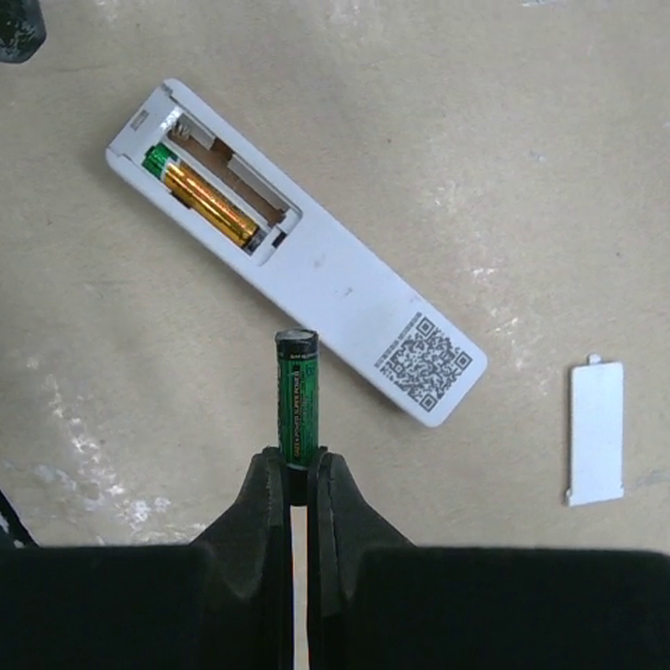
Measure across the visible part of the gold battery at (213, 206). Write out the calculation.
Physical span ≈ 4.5 cm
Edges: (148, 152), (257, 243)
Span in the image = √((257 - 148)² + (243 - 152)²) = 142 px
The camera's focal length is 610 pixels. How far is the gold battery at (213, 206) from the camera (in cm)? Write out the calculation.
Distance = focal length × physical span / span in the image = 610 × 4.5 / 142 = 19.3 cm
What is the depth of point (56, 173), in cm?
20.6
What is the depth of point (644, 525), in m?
0.273
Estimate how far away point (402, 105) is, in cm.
22.4
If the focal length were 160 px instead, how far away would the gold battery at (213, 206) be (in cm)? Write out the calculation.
Distance = focal length × physical span / span in the image = 160 × 4.5 / 142 = 5.1 cm
